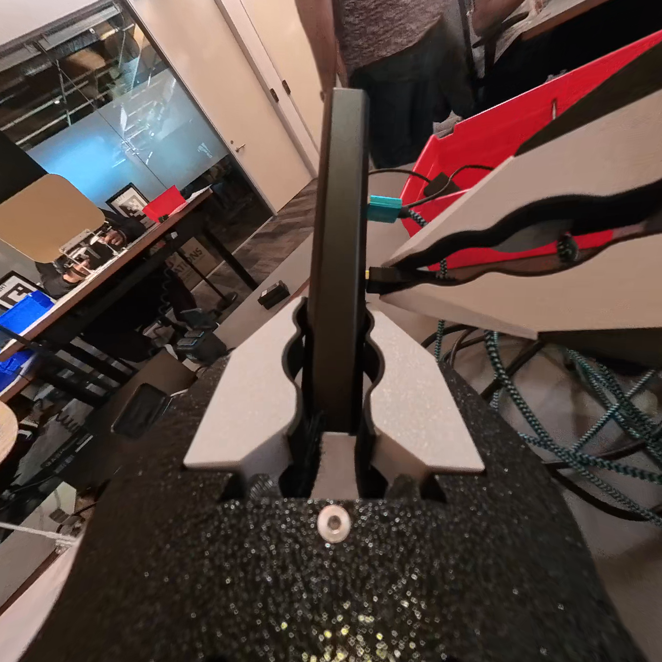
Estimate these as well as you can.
distance from the red bin at (501, 143) to the small black box at (274, 293) is roughly 17 inches
The distance from the person at (394, 71) to the teal USB plug at (385, 209) is 43 inches.
From the viewpoint of this photo, the surface at (345, 167) is 5 inches away.
